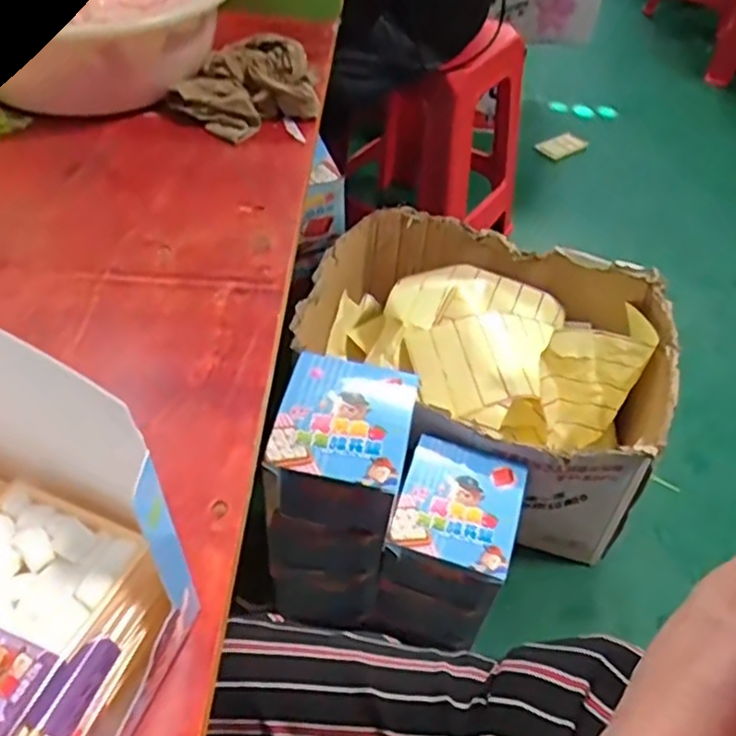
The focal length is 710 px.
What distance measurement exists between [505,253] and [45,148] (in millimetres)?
794

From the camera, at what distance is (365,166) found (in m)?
1.785

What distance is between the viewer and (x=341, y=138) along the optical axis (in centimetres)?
138.0

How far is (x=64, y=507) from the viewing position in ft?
0.960

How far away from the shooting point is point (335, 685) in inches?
19.24

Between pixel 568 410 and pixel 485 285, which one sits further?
pixel 485 285

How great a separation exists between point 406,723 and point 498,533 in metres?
0.402

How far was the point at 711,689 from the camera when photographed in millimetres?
308

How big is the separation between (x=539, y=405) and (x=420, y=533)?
0.310 metres

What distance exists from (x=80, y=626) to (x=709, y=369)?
1.309m

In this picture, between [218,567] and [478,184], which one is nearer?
[218,567]

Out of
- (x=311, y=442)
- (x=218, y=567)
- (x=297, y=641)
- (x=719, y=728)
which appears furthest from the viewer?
(x=311, y=442)

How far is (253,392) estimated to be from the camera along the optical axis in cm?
43.0

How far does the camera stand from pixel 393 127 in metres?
1.561

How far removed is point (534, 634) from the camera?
3.534 ft

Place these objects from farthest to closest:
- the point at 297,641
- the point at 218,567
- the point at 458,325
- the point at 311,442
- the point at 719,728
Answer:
the point at 458,325
the point at 311,442
the point at 297,641
the point at 218,567
the point at 719,728

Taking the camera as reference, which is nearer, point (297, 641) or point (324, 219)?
point (297, 641)

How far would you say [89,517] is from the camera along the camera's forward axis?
290mm

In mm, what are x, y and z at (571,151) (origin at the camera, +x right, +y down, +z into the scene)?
(549, -583, 1897)

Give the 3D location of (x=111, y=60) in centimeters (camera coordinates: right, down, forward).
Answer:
(-22.0, -26.4, 60.6)

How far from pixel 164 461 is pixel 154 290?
0.139m

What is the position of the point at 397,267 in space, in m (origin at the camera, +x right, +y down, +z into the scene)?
(0.052, -0.180, 1.264)

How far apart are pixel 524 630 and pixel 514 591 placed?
0.194 feet
